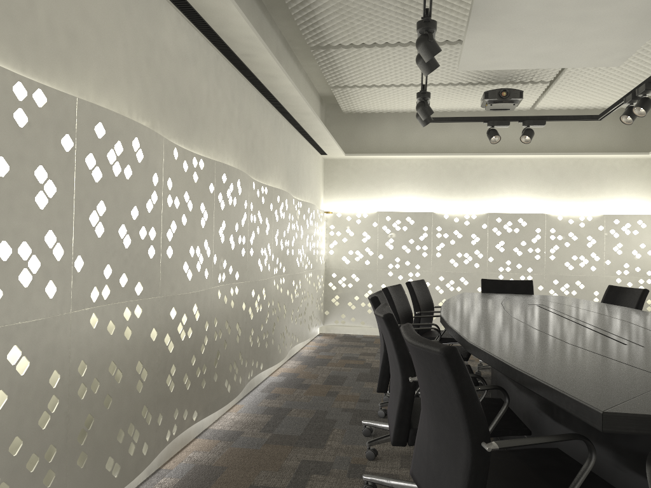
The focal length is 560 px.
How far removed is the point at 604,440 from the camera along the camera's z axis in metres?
1.64

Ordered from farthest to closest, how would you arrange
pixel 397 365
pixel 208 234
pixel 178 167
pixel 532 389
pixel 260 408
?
pixel 260 408
pixel 208 234
pixel 178 167
pixel 397 365
pixel 532 389

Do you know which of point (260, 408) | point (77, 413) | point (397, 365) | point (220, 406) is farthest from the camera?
point (260, 408)

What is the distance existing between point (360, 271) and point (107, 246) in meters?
4.57

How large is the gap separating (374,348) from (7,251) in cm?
440

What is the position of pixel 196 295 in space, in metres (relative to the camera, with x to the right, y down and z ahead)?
(-0.60, 0.24, 2.62)

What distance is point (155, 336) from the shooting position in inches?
94.1

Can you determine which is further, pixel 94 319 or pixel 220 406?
pixel 220 406

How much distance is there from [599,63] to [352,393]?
262cm

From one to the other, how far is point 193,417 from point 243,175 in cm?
137

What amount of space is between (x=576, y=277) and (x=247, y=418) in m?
4.19

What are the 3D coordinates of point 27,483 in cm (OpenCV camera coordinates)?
(-81, 65, 153)

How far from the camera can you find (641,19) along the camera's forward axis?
9.23 feet

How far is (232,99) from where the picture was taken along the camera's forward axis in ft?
10.8

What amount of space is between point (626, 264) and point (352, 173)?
10.2 ft

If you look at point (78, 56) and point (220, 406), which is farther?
point (220, 406)

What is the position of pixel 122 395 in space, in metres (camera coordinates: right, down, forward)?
(-0.72, 0.54, 2.01)

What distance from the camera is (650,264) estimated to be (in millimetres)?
5868

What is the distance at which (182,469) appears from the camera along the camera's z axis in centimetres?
244

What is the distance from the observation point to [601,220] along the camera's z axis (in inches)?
234

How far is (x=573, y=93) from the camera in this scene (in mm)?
5320

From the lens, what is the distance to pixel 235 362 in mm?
3255
